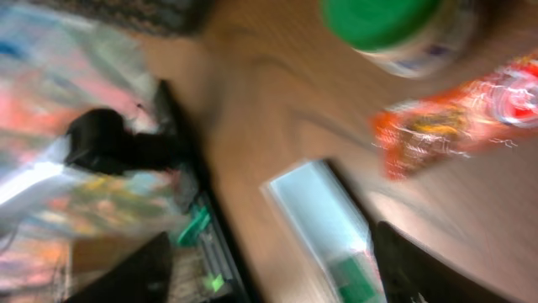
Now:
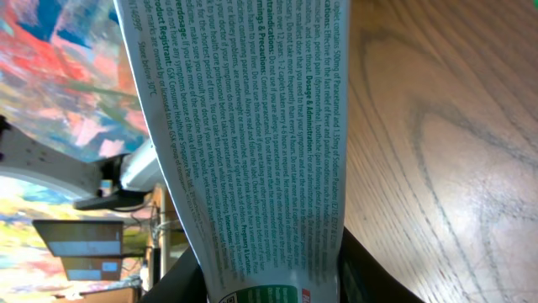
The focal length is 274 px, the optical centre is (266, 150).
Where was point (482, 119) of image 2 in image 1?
[333, 118]
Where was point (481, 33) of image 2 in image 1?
[326, 54]
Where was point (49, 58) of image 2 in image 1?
out of view
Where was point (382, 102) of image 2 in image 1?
[268, 114]
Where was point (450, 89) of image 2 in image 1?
[312, 98]
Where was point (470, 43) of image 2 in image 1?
[320, 62]
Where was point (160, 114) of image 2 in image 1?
moved
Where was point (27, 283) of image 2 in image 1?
out of view
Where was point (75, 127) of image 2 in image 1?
out of view
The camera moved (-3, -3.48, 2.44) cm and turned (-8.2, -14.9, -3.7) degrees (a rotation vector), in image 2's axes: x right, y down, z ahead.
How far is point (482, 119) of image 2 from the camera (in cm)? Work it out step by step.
In image 1: (333, 118)
Lens distortion: small
With the camera's turn undone = (333, 118) rotated by (8.2, 14.9, 3.7) degrees = (423, 79)
Shift in x = 423 - 482 = -59 px
Pixels from centre = 423 - 266 = 157 px
Depth = (focal length * move right - pixels from centre * move ahead) / shift = (274 * (-3) - 157 * 2.44) / (-59) = (-822 - 383.08) / (-59) = -1205.08 / (-59) = 20.4 cm
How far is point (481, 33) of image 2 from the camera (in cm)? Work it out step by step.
In image 1: (326, 54)
Lens distortion: small
With the camera's turn undone = (326, 54) rotated by (8.2, 14.9, 3.7) degrees = (423, 1)
Shift in x = 423 - 481 = -58 px
Pixels from centre = 423 - 266 = 157 px
Depth = (focal length * move right - pixels from centre * move ahead) / shift = (274 * (-3) - 157 * 2.44) / (-58) = (-822 - 383.08) / (-58) = -1205.08 / (-58) = 20.8 cm
